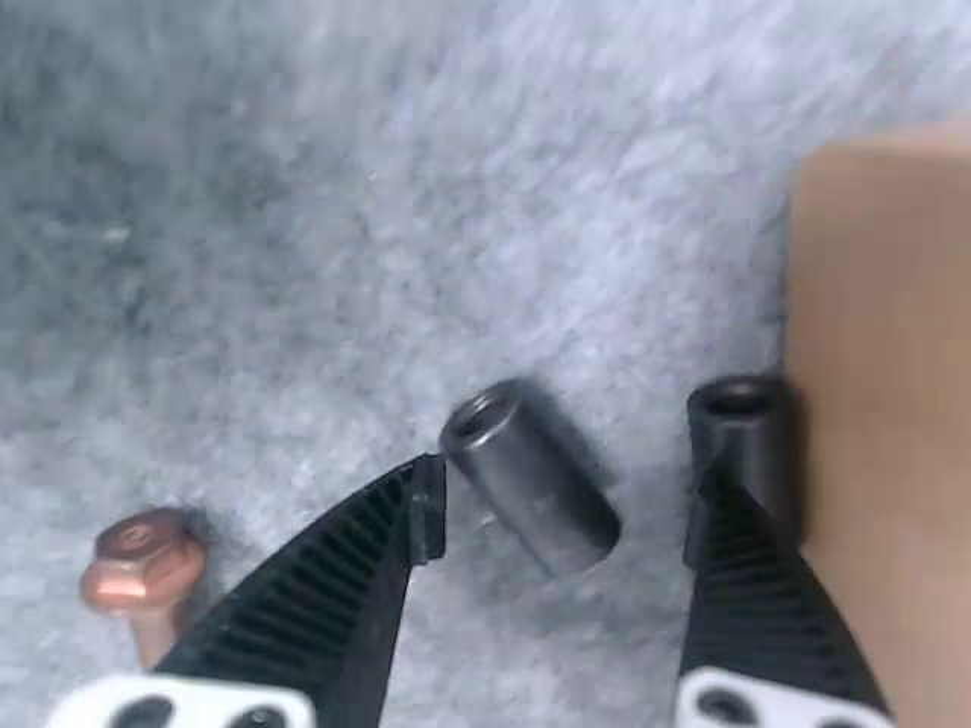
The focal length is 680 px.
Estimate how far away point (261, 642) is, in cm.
8.1
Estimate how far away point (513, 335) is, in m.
0.123
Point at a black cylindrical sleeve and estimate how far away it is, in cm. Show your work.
Pixel: (531, 483)
Endpoints: (467, 400), (592, 564)
Size in pixels = √((592 − 467)² + (564 − 400)²) = 206 px
Real size ≈ 3.7 cm
Depth = focal length × real size ÷ size in pixels = 680 × 3.7 ÷ 206 = 12.2 cm
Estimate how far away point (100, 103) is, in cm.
10.3
